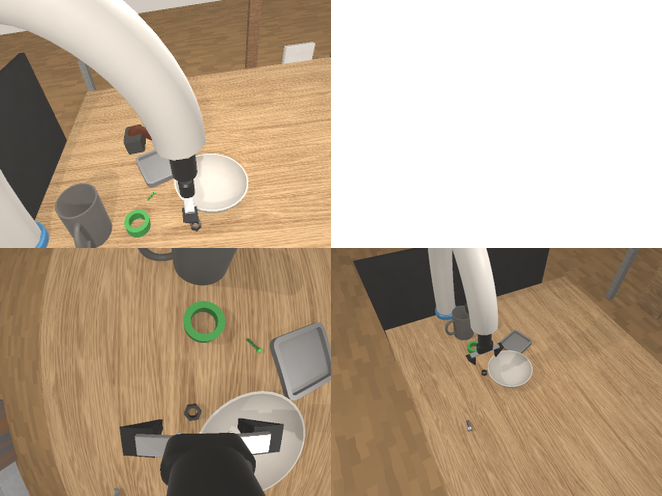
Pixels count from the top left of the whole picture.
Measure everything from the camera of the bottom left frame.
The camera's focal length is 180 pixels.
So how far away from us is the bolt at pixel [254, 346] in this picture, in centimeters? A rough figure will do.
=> 21
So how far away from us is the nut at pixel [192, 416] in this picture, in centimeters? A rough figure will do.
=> 22
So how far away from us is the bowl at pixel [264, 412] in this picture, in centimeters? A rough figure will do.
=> 21
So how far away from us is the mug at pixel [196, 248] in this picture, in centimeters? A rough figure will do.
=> 13
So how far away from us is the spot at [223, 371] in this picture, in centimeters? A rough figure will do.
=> 22
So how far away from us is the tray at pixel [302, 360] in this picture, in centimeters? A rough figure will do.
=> 20
